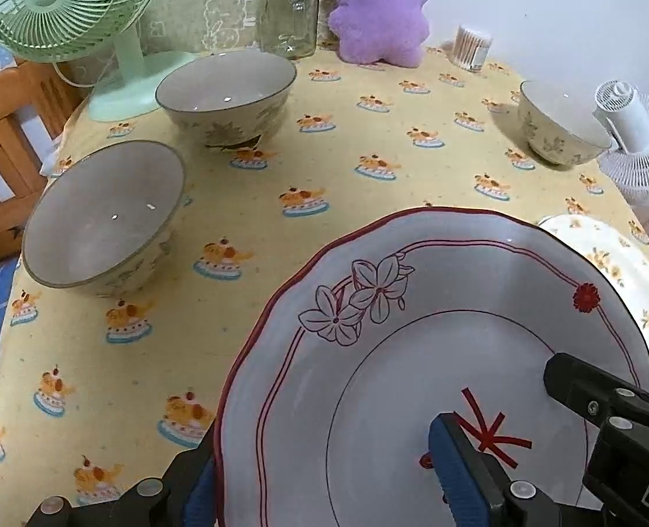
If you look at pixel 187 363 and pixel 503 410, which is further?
pixel 187 363

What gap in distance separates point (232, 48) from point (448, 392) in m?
0.56

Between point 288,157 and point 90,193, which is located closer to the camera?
point 90,193

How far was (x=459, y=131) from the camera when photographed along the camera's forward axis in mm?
373

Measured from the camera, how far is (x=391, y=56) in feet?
1.45

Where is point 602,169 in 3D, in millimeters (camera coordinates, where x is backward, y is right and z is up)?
(-386, 388, 154)

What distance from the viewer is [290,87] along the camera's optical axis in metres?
0.28

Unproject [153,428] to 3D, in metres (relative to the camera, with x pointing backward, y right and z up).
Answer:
(-0.187, -0.108, -0.098)

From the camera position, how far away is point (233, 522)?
0.246ft

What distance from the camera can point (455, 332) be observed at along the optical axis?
126 mm

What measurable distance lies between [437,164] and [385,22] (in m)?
0.24

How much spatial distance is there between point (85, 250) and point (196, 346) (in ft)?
0.38

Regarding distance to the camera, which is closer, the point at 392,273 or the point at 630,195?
the point at 392,273

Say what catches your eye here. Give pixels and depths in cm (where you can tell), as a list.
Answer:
- purple plush toy (380,4)
- cotton-swab tub (473,45): 45.2 cm
- glass jar (290,10)

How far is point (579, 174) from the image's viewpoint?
366 mm

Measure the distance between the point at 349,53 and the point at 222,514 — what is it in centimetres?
51.7

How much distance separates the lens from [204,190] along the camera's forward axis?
0.30m

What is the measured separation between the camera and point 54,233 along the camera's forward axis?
204mm
